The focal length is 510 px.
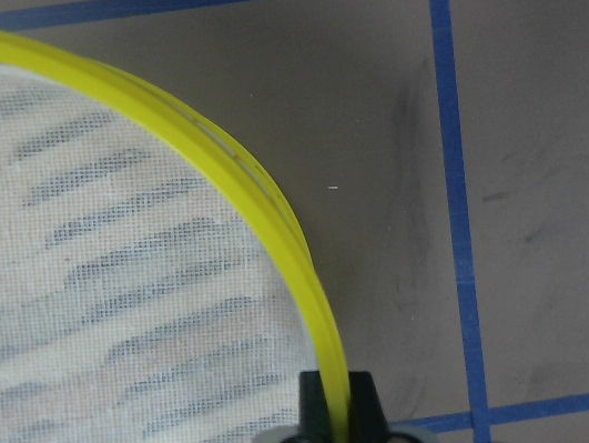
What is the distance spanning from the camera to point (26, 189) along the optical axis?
0.174 metres

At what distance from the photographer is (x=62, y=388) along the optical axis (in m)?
0.187

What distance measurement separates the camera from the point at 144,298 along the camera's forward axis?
18.1cm

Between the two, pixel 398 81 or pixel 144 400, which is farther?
pixel 398 81

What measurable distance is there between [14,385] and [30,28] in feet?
0.550

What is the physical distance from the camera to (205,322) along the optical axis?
7.12 inches

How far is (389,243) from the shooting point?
0.266 m

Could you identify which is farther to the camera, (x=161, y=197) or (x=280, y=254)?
(x=161, y=197)

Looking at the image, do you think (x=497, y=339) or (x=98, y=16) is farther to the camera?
(x=497, y=339)

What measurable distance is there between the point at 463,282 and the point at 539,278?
1.61 inches

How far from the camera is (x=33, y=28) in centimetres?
24.8

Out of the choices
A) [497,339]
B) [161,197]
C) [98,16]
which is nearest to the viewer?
[161,197]

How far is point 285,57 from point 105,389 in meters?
0.169

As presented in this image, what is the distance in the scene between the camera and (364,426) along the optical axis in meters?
0.126

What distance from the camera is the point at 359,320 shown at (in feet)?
0.889

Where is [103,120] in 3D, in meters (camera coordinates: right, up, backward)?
(-0.062, 0.033, -0.168)

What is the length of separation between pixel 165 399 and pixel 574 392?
22.1cm

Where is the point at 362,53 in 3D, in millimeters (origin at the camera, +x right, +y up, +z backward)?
(34, 83, -253)

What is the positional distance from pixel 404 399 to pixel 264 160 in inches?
5.81

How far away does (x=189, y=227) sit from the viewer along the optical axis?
0.572 ft

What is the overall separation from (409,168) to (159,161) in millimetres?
138

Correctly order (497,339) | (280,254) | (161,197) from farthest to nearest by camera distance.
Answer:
(497,339)
(161,197)
(280,254)

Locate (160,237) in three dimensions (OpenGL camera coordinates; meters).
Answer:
(-0.046, -0.005, -0.176)
